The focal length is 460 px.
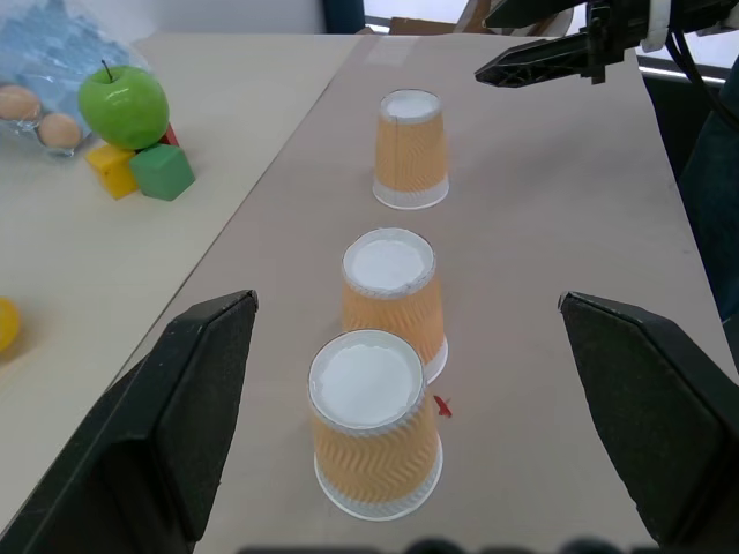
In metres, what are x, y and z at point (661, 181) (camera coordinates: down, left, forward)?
(-0.088, -0.268, 0.412)

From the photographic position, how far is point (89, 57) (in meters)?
0.622

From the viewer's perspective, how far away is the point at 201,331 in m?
0.075

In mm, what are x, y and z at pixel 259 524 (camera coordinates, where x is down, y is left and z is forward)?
(131, 57, 240)

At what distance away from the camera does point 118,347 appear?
0.333 meters

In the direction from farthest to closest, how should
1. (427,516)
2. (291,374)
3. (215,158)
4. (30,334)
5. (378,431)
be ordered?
1. (215,158)
2. (30,334)
3. (291,374)
4. (427,516)
5. (378,431)

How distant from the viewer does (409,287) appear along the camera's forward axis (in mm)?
242

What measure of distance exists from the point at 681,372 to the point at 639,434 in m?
0.015

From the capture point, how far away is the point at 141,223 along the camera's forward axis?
1.446 ft

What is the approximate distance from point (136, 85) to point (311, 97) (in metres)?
0.227

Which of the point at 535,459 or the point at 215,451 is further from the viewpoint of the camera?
the point at 535,459

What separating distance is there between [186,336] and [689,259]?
387 mm

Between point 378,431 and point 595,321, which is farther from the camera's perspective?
point 378,431

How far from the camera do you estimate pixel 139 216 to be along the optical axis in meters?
0.449

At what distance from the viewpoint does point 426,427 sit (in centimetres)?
21.4

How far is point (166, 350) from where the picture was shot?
0.233 feet

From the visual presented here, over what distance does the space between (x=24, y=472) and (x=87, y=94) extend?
336mm

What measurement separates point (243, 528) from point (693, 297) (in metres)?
0.328

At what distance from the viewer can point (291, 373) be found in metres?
0.304

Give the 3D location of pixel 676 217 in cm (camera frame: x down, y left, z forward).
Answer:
(-5.1, -25.8, 37.8)

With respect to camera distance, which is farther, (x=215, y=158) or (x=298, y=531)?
(x=215, y=158)

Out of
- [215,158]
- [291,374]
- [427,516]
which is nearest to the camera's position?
[427,516]

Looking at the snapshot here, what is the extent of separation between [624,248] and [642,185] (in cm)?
9.6
